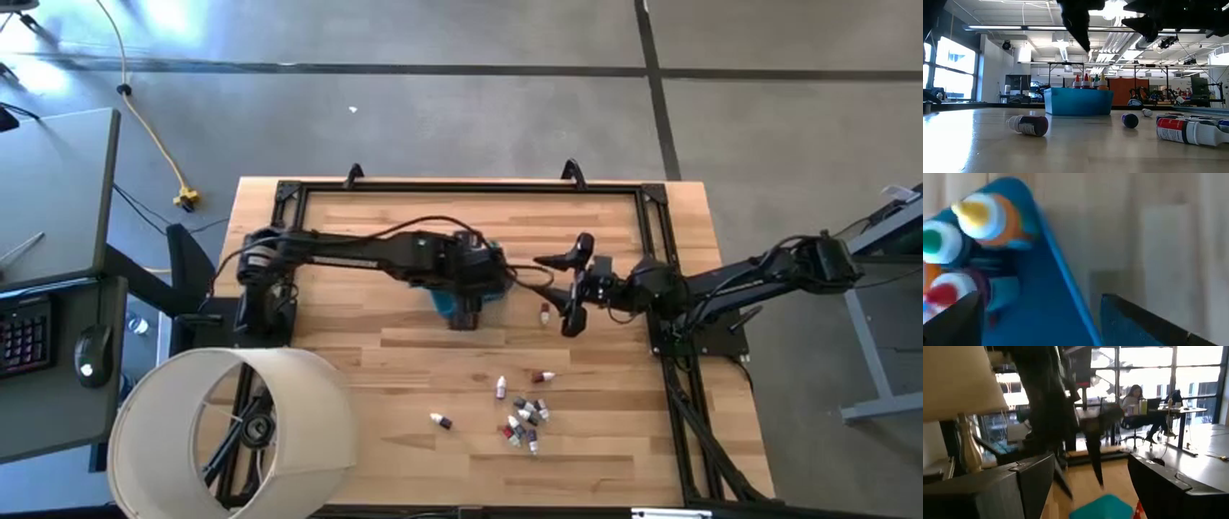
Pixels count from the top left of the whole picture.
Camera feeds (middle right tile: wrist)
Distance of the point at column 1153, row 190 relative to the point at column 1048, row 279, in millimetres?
About 108 mm.

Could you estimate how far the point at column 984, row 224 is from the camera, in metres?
About 0.17 m.

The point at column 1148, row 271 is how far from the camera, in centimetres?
About 25 cm.

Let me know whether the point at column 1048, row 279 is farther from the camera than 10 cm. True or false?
True.

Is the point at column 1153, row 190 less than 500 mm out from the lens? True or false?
True.

